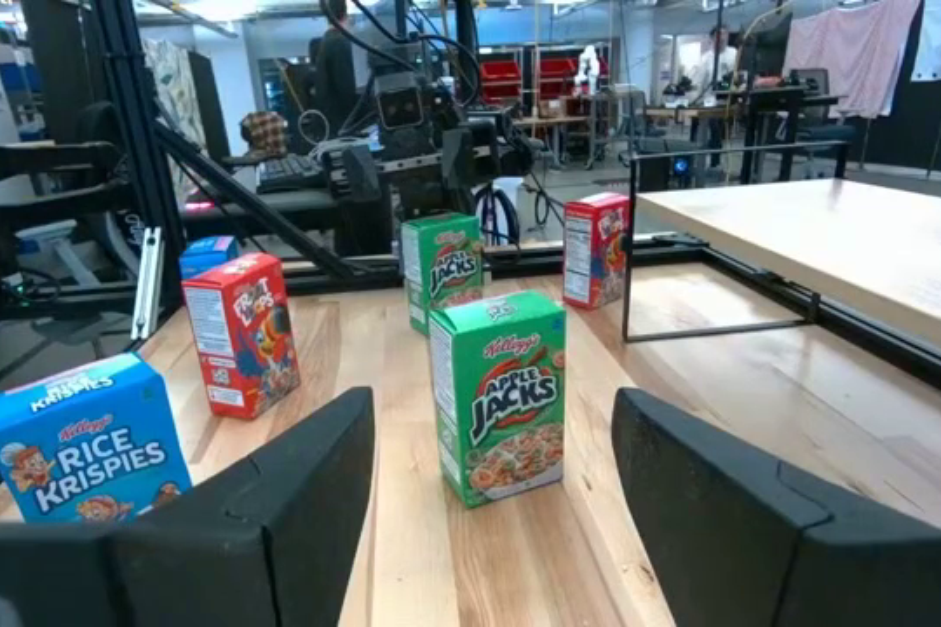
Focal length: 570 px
Locate the red box @ (237, 310) first; is the green cereal box @ (497, 337) on its left or right side in the image?
Right
Is the blue cereal box @ (82, 436) found to the left or right of the green cereal box @ (497, 337) in this wrist-cam image?
Left
Would a robot that picked up the red box @ (237, 310) and carried it to the blue cereal box @ (82, 436) need to move it farther from the camera or closer to the camera?
Closer
Is the red box @ (237, 310) under 2.1 in across? Answer yes or no.
No
